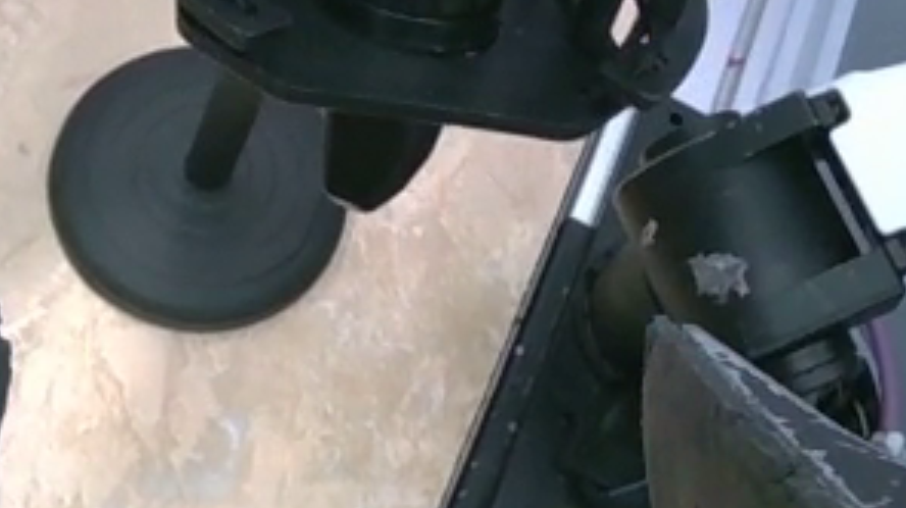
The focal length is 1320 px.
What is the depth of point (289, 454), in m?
0.465
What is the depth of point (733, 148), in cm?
39.2
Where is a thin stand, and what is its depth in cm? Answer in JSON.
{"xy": [200, 218], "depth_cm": 47.4}
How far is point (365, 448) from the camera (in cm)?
47.3
